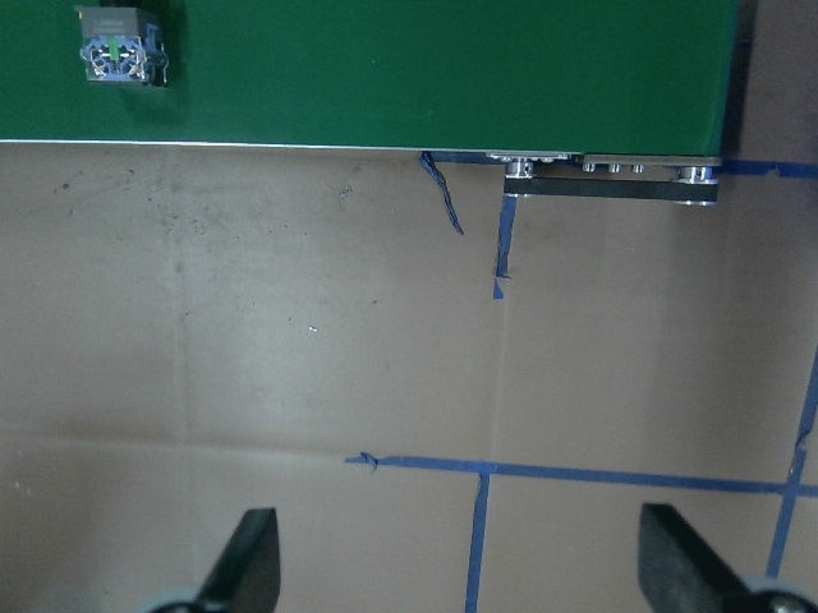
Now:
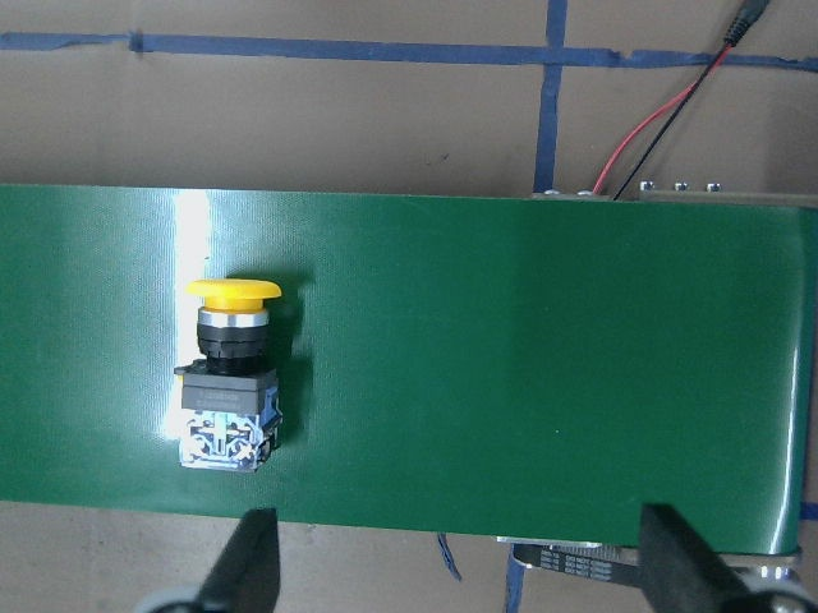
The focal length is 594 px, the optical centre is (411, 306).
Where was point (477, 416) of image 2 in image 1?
[476, 59]
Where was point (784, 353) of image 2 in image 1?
out of view
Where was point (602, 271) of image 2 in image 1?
out of view
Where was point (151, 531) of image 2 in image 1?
[215, 209]
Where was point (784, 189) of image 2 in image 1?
out of view
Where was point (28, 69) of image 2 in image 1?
out of view
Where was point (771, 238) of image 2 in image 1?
out of view
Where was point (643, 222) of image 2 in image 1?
out of view
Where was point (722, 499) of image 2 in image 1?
[663, 119]
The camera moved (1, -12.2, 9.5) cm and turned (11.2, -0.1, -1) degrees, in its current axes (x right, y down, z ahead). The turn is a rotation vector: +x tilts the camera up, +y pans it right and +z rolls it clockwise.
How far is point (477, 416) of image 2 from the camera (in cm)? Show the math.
Same point in image 1: (476, 59)
Lens distortion: small
Corrected for the turn = (476, 59) rotated by (-11.2, 0.1, 1) degrees = (476, 188)
Shift in y = 188 - 416 = -228 px
Pixels from centre = 188 - 306 = -118 px
Depth = (focal length × move down - pixels from centre × move ahead) / shift = (594 × (-12.2) - (-118) × 9.5) / (-228) = (-7246.8 - (-1121)) / (-228) = -6125.8 / (-228) = 26.9 cm
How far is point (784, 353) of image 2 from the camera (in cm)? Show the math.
Same point in image 1: out of view, so can't triangulate
Depth ≈ 25.6 cm
